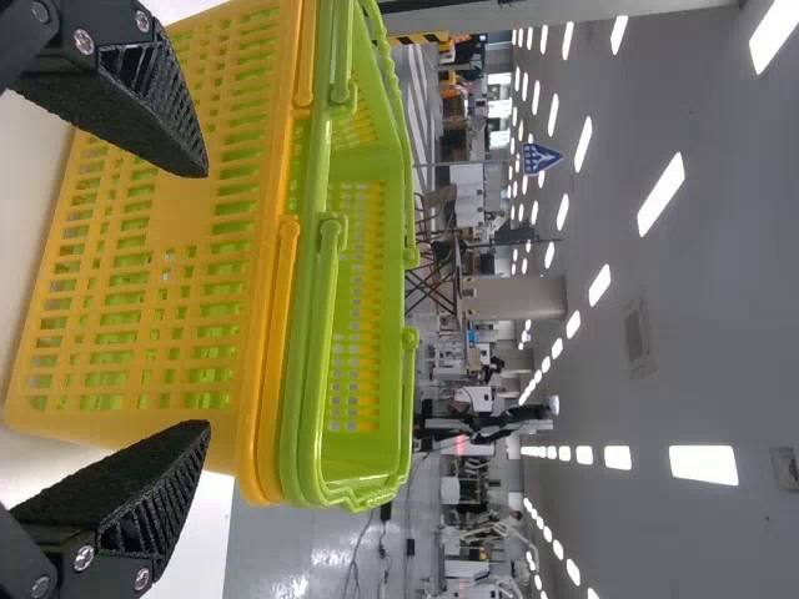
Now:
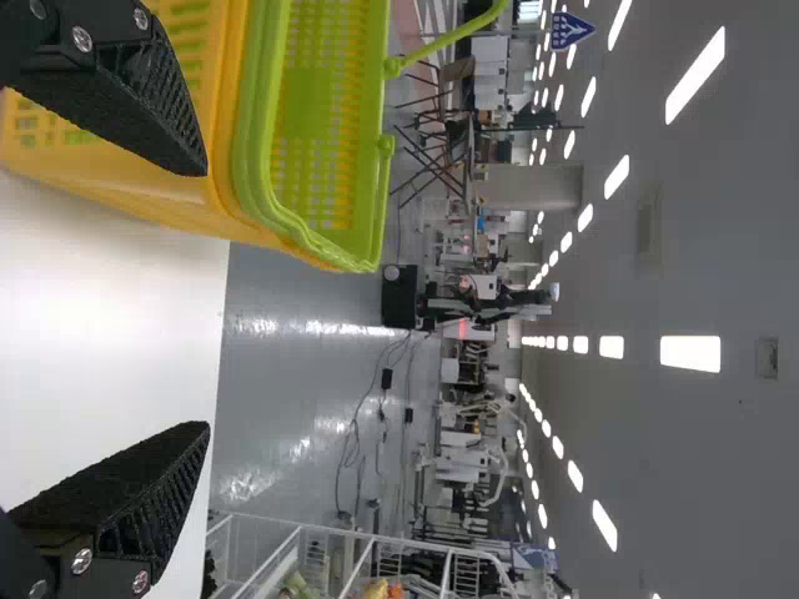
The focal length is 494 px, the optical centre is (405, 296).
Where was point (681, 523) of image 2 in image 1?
out of view
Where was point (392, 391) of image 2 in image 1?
[392, 521]
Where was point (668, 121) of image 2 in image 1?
[642, 233]
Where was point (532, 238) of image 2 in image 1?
[522, 345]
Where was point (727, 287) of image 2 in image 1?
[728, 393]
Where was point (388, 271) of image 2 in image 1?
hidden
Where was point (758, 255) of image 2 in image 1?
[753, 360]
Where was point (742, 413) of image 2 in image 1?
[772, 532]
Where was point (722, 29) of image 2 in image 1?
[678, 154]
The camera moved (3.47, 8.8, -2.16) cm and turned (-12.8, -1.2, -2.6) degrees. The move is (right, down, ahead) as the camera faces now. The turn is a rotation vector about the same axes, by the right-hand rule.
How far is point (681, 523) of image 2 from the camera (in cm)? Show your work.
Match in image 1: out of view, so can't triangulate
Depth ≈ 416.3 cm
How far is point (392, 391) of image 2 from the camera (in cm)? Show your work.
Match in image 1: (392, 521)
Lens distortion: small
Without the rotation = (392, 521) rotated by (12.8, 1.2, 2.6) degrees = (396, 398)
Shift in y = 398 − 391 = 7 px, too small to triangulate
Depth ≈ 525.9 cm
